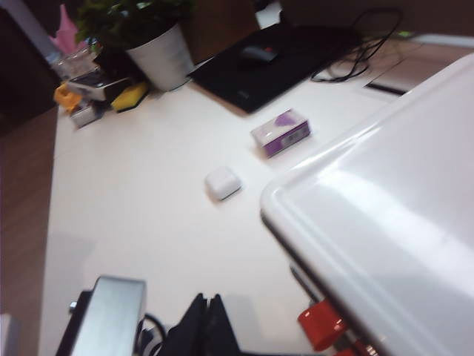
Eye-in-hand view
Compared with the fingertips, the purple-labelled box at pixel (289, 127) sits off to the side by sixty-eight millimetres to the right.
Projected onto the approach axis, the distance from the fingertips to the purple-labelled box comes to three hundred seventy-six millimetres.
